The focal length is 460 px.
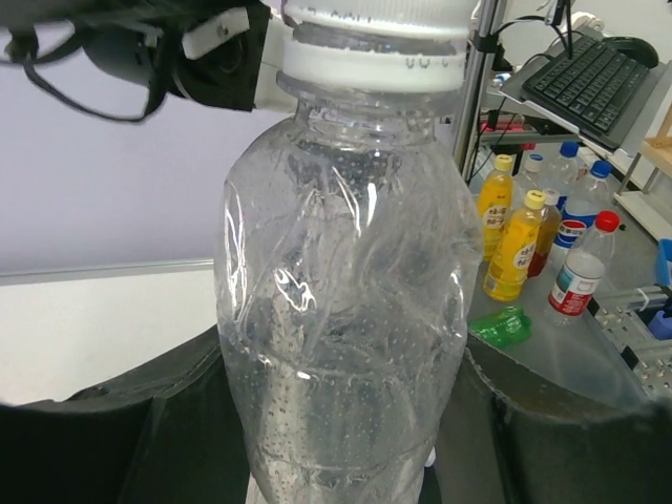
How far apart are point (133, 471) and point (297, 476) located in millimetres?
34

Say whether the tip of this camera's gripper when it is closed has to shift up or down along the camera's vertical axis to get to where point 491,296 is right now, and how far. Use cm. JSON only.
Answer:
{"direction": "down", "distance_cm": 6.4}

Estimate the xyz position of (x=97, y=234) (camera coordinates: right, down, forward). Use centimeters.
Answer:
(-45.1, -3.3, 88.5)

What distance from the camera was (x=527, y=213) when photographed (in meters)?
0.722

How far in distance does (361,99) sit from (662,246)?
7.937ft

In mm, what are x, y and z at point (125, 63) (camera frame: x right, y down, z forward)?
(-105, -94, 233)

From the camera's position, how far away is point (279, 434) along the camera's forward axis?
3.32 inches

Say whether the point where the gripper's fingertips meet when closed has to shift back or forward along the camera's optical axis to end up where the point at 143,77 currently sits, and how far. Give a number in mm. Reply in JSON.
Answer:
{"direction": "forward", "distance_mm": 84}

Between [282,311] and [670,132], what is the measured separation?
109.82 inches

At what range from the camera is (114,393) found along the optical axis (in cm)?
7.6

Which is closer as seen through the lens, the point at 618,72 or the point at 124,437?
the point at 124,437

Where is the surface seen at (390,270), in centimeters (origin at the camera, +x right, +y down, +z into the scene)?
(0.9, 0.3, 7.7)

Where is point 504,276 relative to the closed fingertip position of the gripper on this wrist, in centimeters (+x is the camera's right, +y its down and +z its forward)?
(29.5, 2.5, 63.7)

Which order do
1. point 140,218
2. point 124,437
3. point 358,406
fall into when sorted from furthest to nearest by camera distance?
1. point 140,218
2. point 358,406
3. point 124,437

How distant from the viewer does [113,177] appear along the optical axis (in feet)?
2.677

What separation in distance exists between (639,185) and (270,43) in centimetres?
281.2

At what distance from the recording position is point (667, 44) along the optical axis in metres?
2.178

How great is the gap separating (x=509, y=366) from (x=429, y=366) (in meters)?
0.018

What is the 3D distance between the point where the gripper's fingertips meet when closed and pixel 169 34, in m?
0.152

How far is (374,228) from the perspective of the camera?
2.97 inches

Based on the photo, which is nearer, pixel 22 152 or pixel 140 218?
pixel 22 152

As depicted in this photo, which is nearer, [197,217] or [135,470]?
[135,470]

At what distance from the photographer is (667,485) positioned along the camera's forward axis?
0.033 meters

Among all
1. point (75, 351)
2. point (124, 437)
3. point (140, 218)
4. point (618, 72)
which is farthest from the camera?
point (140, 218)

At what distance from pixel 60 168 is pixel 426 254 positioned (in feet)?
2.858

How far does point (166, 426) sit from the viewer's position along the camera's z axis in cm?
7.2

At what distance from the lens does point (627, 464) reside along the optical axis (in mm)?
38
